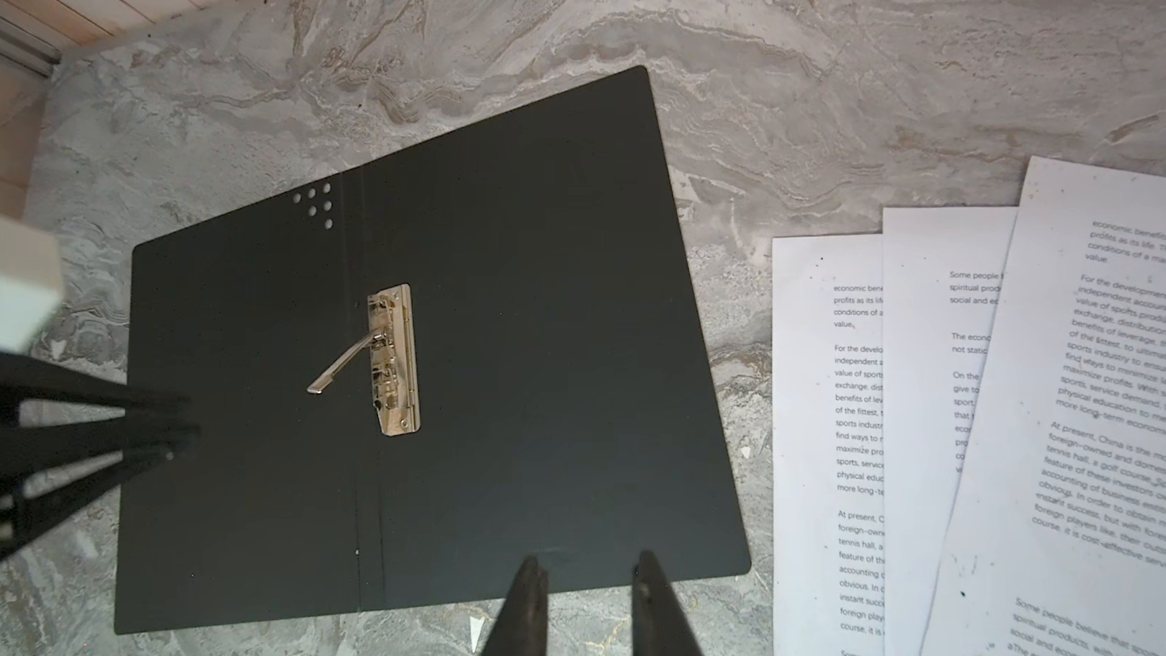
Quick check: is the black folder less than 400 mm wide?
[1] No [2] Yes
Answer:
2
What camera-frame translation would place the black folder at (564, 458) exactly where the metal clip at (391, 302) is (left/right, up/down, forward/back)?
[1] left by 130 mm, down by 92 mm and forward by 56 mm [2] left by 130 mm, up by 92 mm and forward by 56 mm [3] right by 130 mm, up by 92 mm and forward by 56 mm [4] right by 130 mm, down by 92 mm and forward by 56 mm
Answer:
2
